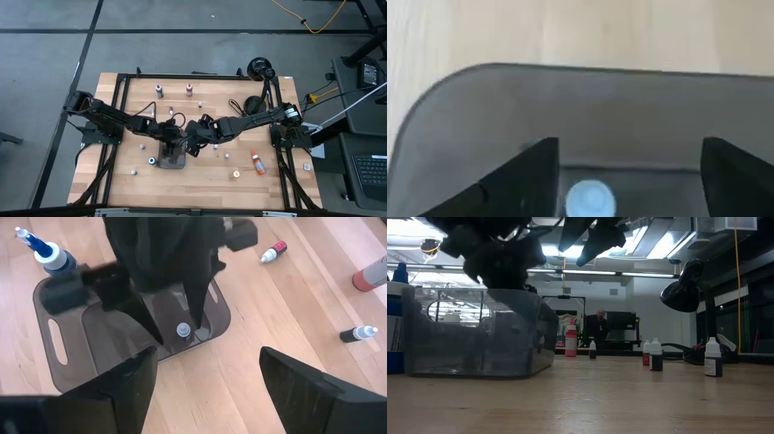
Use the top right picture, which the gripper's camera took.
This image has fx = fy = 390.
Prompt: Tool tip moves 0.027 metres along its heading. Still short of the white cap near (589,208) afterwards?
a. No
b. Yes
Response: a

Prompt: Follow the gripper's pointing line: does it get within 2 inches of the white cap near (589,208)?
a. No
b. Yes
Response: b

